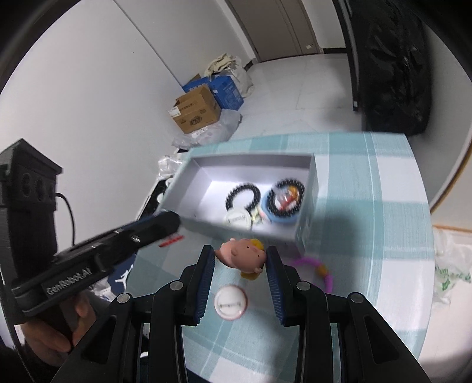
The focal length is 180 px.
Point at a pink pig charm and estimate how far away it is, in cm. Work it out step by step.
Position in the image: (241, 254)
Endpoints: (235, 268), (247, 238)
Size in the image = sqrt((247 - 235)^2 + (268 - 238)^2) = 32 px
Actual size: about 2.0 cm
Distance = focal length * actual size / size in the image = 180 * 2.0 / 32 = 11.2 cm
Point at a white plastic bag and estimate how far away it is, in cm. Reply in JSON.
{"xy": [218, 132], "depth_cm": 102.2}
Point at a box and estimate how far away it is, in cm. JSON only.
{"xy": [195, 109], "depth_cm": 96.7}
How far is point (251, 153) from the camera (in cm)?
21.2
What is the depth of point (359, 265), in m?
0.15
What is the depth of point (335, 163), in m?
0.23
